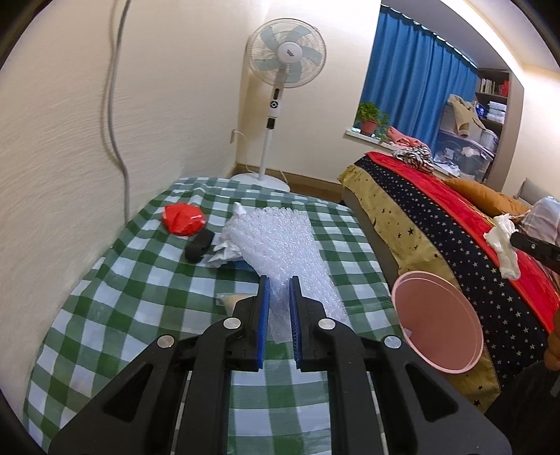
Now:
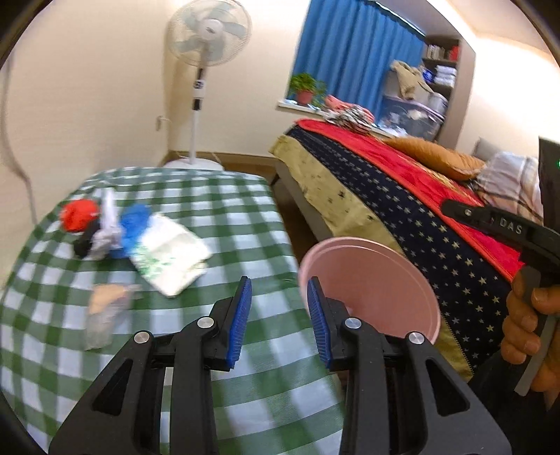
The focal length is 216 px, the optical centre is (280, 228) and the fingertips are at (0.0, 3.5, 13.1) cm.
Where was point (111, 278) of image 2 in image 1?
[235, 288]
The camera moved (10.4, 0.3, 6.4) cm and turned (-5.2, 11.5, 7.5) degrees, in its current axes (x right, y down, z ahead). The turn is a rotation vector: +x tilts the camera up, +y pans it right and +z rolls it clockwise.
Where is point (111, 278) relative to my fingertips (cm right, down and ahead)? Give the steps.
In image 1: (235, 288)
Lens distortion: too large to triangulate
Estimated depth ≈ 20.2 cm
Right of the camera ≈ -21.0 cm
Down from the camera ≈ 6.2 cm
From the fingertips = (right, down, depth) − fingertips = (-21.0, 6.2, 20.2) − (0.0, 3.5, 13.1) = (-21.0, 2.7, 7.1) cm
Would the fingertips close on that exact spot? no
